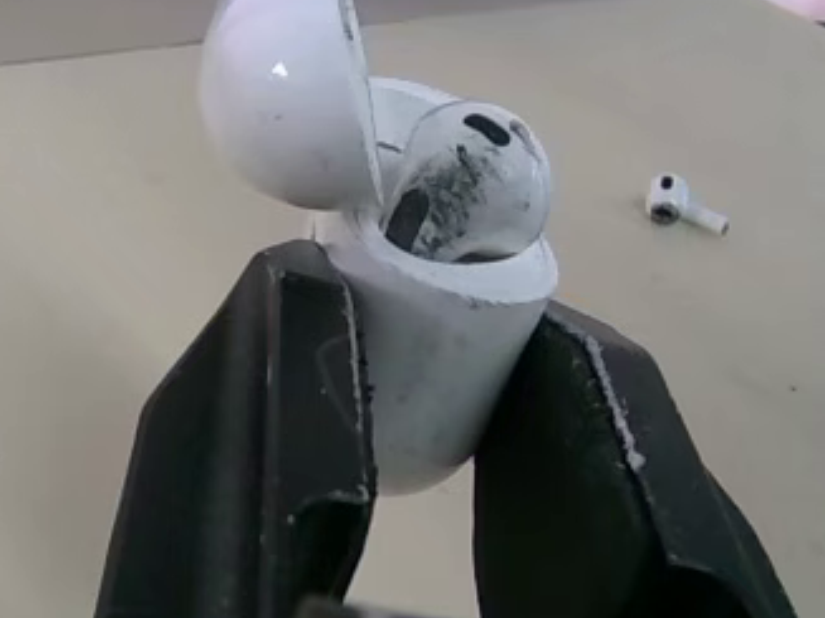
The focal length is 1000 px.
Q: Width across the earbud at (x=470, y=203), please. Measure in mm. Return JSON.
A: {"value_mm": 12}
